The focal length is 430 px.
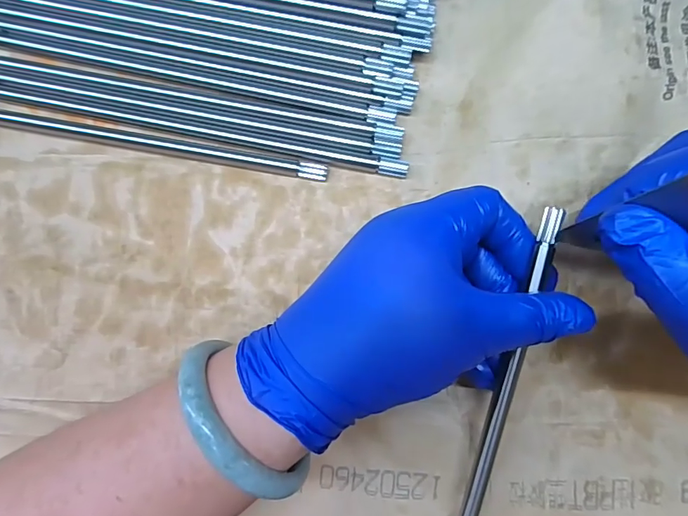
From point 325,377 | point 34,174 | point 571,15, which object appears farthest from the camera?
point 34,174

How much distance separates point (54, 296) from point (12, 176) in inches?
2.95

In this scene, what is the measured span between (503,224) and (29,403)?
24.6 centimetres

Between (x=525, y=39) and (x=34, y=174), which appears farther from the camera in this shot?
(x=34, y=174)

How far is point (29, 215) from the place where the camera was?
8.72 inches

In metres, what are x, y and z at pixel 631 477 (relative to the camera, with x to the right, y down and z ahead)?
(0.127, 0.097, 0.200)

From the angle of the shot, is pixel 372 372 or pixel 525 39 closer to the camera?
pixel 372 372

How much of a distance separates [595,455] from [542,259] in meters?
0.099

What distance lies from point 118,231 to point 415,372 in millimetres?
168

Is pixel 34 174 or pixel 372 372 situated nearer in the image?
pixel 372 372

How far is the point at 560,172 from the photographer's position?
0.197m

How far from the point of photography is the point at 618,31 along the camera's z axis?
0.636 feet

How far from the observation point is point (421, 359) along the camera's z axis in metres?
0.150

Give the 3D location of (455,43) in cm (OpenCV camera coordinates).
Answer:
(5.5, -10.6, 21.9)

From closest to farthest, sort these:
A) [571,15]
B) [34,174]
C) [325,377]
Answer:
1. [325,377]
2. [571,15]
3. [34,174]

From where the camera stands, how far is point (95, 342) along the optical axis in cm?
20.7

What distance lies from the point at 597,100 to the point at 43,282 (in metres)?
0.272

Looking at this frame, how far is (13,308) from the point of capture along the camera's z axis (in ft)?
0.693

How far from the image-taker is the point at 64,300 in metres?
0.207

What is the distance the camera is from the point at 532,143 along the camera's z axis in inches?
7.77

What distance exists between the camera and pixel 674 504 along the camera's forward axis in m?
0.197

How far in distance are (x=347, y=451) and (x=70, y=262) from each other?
166 millimetres

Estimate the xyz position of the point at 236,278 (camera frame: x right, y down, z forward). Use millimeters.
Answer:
(-55, 11, 218)
